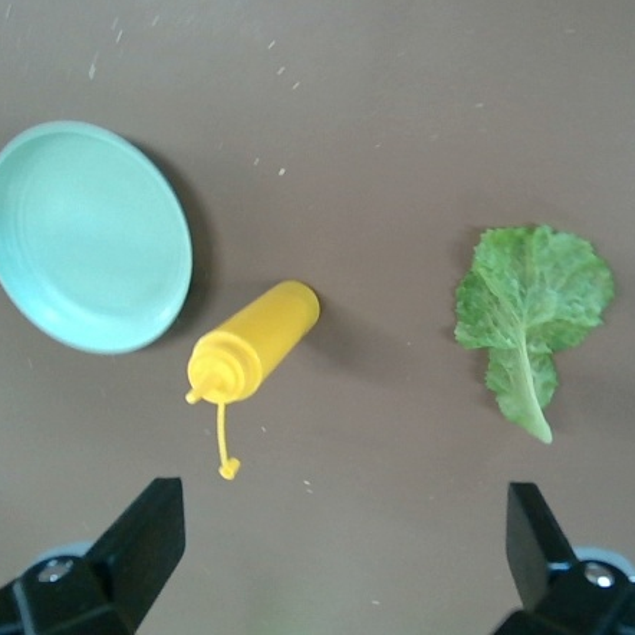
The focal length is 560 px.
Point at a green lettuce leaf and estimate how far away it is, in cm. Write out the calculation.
Location: (535, 290)
Opposite edges: (492, 391), (561, 231)
Size in the image = sqrt((561 - 492)^2 + (391 - 231)^2) = 174 px
Physical size: about 13.9 cm
Distance = focal length * physical size / size in the image = 560 * 13.9 / 174 = 44.7 cm
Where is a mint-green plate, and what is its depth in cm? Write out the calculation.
Location: (88, 243)
Opposite edges: (33, 129), (141, 346)
Size in the image = sqrt((141 - 33)^2 + (346 - 129)^2) = 242 px
Physical size: about 20.1 cm
Distance = focal length * physical size / size in the image = 560 * 20.1 / 242 = 46.5 cm
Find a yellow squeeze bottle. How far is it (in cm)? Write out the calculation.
Location: (234, 355)
Opposite edges: (195, 344), (263, 380)
Size in the image = sqrt((263 - 195)^2 + (380 - 344)^2) = 77 px
Physical size: about 4.8 cm
Distance = focal length * physical size / size in the image = 560 * 4.8 / 77 = 34.9 cm
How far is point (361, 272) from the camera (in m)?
0.466
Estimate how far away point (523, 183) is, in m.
0.423
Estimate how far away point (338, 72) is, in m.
0.423
